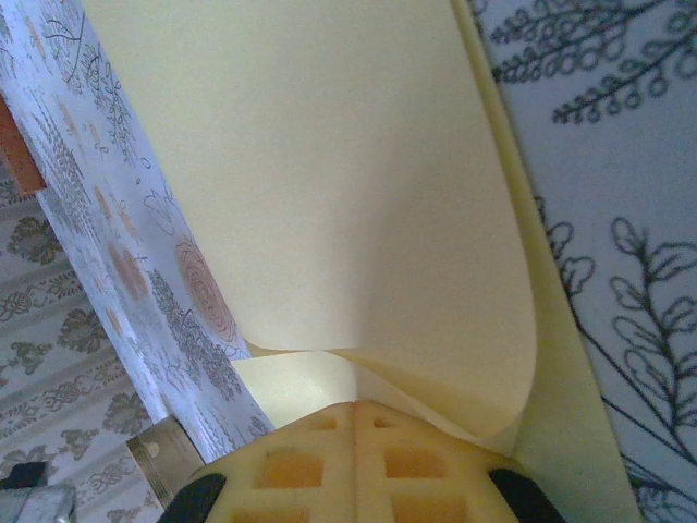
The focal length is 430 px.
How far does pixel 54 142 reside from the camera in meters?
0.260

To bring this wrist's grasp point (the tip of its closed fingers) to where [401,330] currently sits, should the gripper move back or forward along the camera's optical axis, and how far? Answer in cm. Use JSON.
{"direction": "back", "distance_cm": 2.1}

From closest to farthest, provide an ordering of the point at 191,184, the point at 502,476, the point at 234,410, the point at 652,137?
the point at 652,137 < the point at 502,476 < the point at 191,184 < the point at 234,410

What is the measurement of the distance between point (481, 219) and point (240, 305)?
90mm

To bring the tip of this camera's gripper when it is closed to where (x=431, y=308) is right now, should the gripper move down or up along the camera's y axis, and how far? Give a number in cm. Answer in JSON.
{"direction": "up", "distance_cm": 2.8}

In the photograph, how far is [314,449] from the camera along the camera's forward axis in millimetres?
71

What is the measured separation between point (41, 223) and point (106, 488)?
39.3 centimetres

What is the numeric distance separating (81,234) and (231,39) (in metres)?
0.344

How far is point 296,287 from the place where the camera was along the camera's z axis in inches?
3.72

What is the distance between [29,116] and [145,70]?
259 mm

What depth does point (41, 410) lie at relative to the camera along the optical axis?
1.890 ft

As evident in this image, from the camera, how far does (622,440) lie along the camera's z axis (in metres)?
0.049

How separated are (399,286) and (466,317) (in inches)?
0.49

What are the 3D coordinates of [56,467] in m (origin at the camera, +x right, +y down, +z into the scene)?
(-0.411, 0.287, 0.584)

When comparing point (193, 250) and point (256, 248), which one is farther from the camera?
point (193, 250)

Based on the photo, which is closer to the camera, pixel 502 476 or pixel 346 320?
pixel 502 476

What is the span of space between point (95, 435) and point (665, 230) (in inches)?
29.28

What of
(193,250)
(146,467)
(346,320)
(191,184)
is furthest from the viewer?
(146,467)

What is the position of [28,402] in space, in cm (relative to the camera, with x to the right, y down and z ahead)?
(-43.6, 19.1, 56.8)

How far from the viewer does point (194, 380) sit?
23.2cm

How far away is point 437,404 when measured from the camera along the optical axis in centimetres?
7.4

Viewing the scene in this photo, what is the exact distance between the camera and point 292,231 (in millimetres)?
85

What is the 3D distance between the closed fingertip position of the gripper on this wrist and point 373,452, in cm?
2.6

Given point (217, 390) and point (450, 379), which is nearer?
point (450, 379)

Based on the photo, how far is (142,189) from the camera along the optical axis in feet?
0.513

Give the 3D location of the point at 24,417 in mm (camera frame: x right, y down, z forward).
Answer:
(-440, 210, 565)

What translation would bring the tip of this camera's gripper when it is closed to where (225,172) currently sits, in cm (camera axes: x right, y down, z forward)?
(-3.0, -5.6, 0.3)
